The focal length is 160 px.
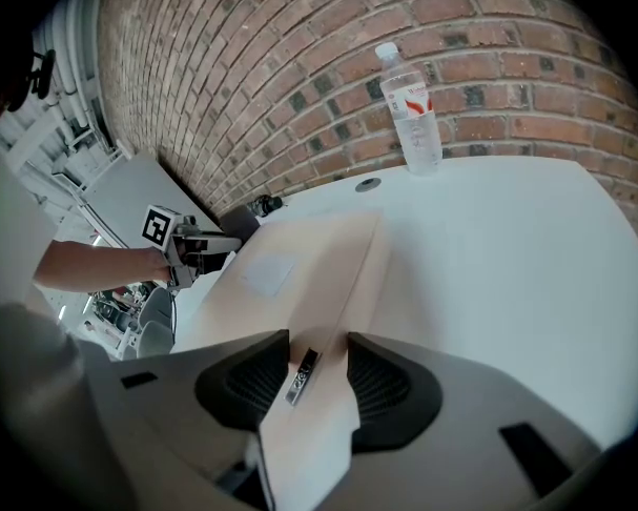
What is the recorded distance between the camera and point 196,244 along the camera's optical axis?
24.2 cm

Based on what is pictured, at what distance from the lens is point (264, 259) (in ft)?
0.526

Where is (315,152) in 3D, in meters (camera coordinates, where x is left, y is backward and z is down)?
(0.008, -0.397, -0.286)

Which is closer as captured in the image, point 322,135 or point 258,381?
point 258,381

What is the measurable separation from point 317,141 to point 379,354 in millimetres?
461

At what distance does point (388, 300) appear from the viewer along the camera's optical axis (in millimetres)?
155

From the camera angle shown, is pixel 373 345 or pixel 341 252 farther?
pixel 341 252

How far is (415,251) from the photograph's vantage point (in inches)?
6.75

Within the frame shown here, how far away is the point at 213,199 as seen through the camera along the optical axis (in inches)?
34.52

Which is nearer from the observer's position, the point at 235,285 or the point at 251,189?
the point at 235,285

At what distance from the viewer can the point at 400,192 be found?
0.824 feet

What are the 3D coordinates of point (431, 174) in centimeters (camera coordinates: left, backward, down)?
(-20.8, -23.9, -15.0)

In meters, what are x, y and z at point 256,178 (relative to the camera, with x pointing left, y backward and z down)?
(0.248, -0.573, -0.310)

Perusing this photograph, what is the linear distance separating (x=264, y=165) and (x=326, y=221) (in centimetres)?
49.8

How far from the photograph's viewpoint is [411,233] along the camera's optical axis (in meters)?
0.190

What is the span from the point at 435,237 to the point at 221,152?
2.519 feet

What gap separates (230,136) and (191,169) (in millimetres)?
507

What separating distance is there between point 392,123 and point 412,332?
38.0 cm

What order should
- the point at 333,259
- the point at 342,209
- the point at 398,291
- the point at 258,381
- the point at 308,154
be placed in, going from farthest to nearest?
the point at 308,154, the point at 342,209, the point at 398,291, the point at 333,259, the point at 258,381

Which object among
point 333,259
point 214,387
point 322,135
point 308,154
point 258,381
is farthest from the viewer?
point 308,154

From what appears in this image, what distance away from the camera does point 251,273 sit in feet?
0.510

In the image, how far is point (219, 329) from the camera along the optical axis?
13.3 cm

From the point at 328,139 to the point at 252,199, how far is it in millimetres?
494
